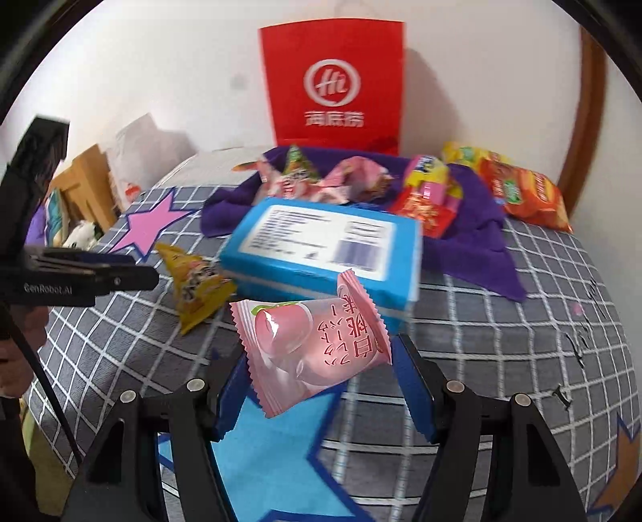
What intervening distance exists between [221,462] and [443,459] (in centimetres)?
15.7

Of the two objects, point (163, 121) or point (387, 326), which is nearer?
point (387, 326)

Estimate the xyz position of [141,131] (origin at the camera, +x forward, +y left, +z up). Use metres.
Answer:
(0.396, 0.445, 0.344)

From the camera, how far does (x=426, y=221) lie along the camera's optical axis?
258 mm

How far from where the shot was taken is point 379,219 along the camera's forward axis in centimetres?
20.3

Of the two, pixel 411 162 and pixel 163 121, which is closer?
pixel 411 162

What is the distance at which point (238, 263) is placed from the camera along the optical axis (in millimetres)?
187

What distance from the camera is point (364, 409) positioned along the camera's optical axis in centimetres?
15.5

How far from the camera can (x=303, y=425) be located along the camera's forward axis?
14.8cm

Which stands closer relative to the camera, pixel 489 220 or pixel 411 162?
pixel 489 220

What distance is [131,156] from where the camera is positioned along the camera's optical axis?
1.345 ft

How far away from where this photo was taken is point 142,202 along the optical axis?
373 mm

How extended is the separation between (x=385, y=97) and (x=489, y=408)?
405 mm

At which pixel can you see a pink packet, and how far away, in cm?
(313, 345), 10.3 cm

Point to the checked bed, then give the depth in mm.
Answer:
(502, 341), 179 mm

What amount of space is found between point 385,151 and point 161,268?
0.39 meters

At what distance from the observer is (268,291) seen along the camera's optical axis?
0.655 feet

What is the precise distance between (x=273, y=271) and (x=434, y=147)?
1.555 ft

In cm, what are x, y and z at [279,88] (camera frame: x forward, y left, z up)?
(32.2, 7.9, 30.9)
